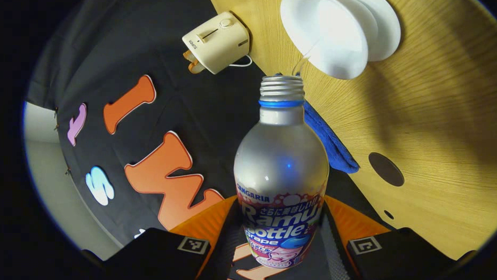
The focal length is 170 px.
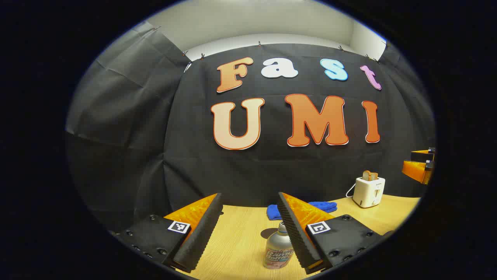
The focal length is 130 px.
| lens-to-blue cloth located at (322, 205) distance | 0.47 m |
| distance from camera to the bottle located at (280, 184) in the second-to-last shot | 0.09 m |
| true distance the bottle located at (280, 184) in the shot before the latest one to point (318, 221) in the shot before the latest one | 0.06 m |
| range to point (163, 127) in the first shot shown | 0.56 m |
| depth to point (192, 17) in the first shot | 0.45 m |
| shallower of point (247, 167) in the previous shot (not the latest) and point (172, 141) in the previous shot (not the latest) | Point (247, 167) in the previous shot (not the latest) |
